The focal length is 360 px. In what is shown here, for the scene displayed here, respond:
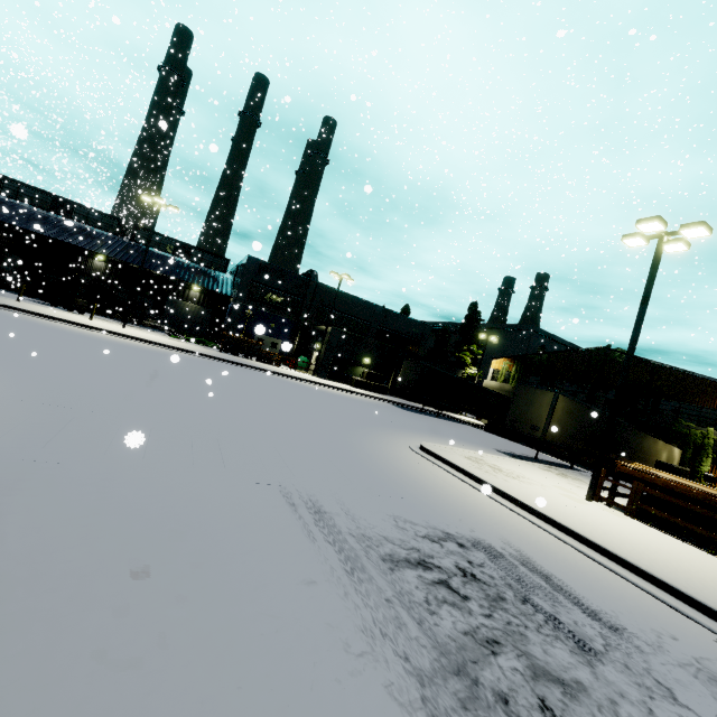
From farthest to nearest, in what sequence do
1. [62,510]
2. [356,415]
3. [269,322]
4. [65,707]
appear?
1. [269,322]
2. [356,415]
3. [62,510]
4. [65,707]

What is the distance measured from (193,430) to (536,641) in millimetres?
7629

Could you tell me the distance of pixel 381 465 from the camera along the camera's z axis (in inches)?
408

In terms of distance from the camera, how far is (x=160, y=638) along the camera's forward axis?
9.72ft

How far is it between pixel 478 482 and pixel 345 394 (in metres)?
17.4

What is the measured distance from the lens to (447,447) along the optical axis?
49.7 ft

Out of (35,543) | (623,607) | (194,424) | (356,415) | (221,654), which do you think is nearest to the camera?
(221,654)

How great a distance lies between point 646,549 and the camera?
872cm

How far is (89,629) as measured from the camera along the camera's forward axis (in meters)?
2.86

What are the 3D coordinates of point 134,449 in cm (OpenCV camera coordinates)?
(-407, 166, 654)

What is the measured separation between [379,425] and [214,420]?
9365 mm

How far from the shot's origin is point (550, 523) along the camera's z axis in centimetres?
902

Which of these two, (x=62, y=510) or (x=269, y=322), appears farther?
(x=269, y=322)

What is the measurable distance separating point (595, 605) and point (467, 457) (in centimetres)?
856

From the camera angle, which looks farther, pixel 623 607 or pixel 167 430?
pixel 167 430

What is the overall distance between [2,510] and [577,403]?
22.3 metres

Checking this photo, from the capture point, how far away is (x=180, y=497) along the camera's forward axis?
5309mm

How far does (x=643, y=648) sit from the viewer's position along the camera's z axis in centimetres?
490

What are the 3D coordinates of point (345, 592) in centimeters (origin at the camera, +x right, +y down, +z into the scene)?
(-15, 276, 424)

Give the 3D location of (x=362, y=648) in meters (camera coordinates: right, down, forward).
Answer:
(0.04, 2.81, 3.48)

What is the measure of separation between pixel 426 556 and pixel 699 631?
4700 mm

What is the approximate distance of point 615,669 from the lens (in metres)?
4.27

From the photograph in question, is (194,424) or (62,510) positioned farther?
(194,424)
